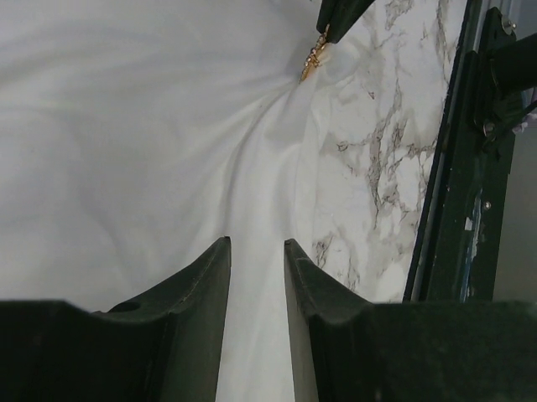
Getting the gold brooch to the white garment @ (x=153, y=116) means moving it which way on screen, right or left? left
After the gripper moves 20 centimeters in its pointing direction, are the fingertips short of the point level with the white garment @ (x=153, y=116)? (Y/N) N
